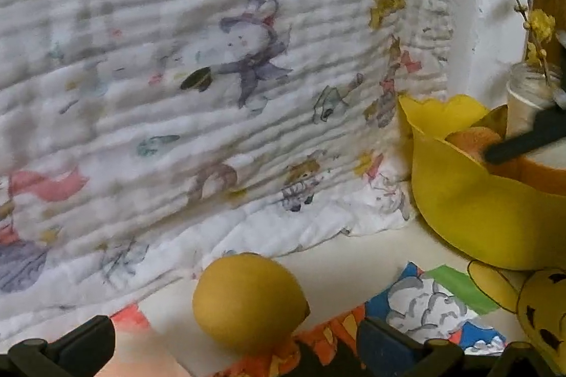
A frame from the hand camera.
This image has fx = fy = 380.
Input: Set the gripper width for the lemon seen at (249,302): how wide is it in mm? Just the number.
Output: 60
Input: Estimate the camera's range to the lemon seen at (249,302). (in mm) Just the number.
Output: 195
